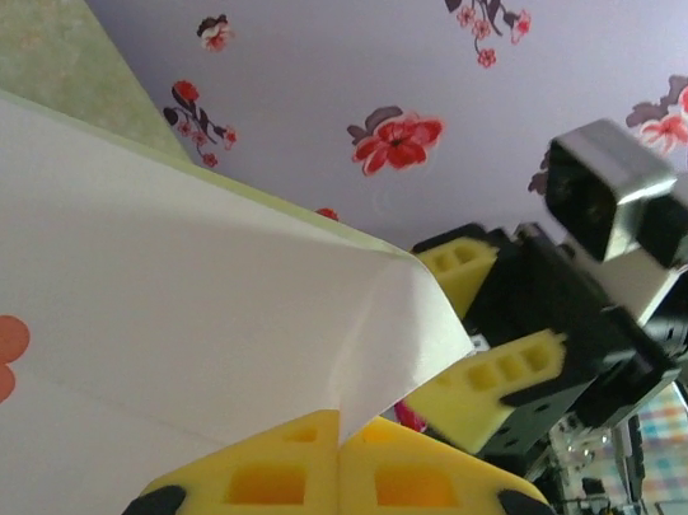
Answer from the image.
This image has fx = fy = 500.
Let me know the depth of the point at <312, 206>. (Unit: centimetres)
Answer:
69.9
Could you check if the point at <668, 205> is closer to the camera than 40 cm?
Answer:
Yes.
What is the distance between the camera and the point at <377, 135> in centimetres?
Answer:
63.1
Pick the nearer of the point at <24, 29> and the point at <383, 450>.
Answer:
point at <383, 450>
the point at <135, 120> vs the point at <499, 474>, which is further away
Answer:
point at <135, 120>
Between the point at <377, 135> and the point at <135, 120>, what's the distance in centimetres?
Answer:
28.7
